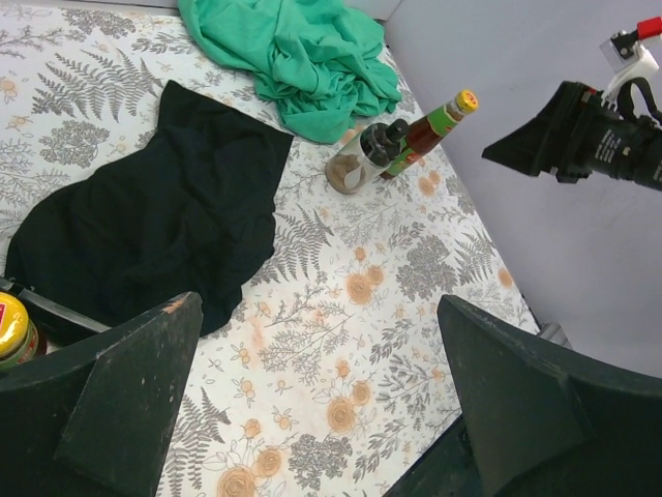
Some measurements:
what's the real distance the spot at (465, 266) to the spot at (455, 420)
Around 269 mm.

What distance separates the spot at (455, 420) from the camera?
Depth: 591 mm.

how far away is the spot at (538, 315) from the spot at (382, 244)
roughly 427 mm

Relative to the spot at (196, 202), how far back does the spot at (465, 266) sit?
Close to 308 mm.

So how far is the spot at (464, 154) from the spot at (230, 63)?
Approximately 511 mm.

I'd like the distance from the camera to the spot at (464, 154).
Close to 848 mm.

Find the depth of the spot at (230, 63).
I'd say 583 mm.

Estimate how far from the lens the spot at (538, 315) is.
Depth: 832 mm.

